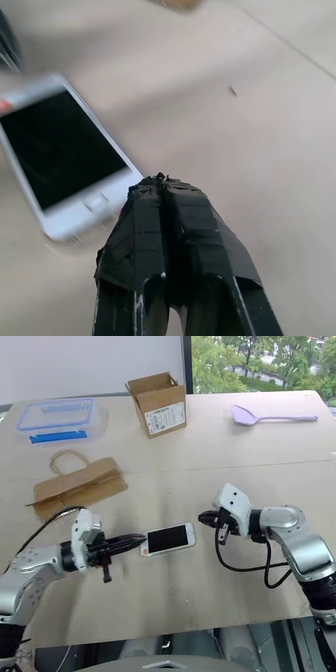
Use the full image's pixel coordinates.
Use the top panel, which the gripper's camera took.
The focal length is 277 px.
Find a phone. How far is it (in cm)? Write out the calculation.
Position in the image: (61, 157)
Edge pixels: (17, 178), (108, 133)
Apparent size = √((108 − 17)² + (178 − 133)²) = 102 px
Physical size ≈ 6.0 cm
Depth = focal length × physical size / apparent size = 277 × 6.0 / 102 = 16.3 cm
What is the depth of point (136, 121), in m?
0.183
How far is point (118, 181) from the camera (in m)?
0.156
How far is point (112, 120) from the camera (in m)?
0.184
